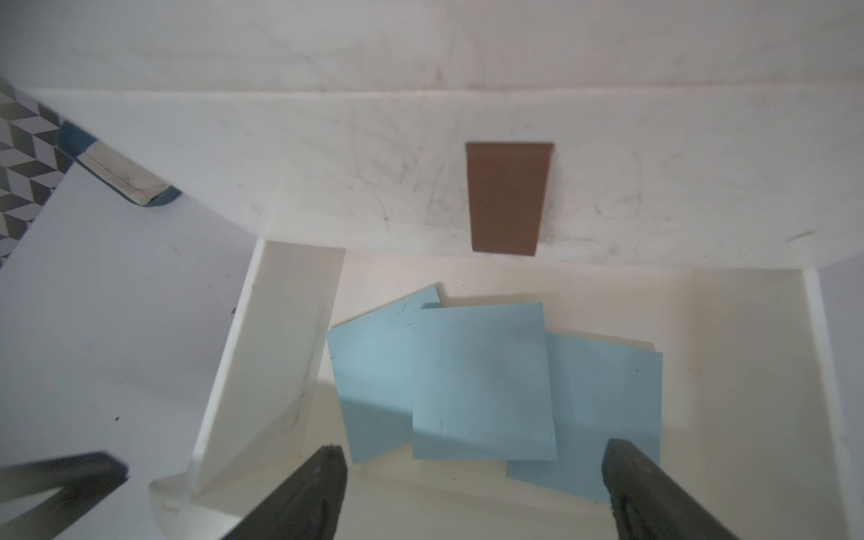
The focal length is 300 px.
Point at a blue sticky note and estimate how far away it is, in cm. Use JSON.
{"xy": [481, 366], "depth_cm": 17.3}
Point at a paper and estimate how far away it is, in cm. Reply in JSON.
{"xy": [370, 345], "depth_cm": 19.9}
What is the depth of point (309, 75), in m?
0.064
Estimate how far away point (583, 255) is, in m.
0.120
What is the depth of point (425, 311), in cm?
18.6
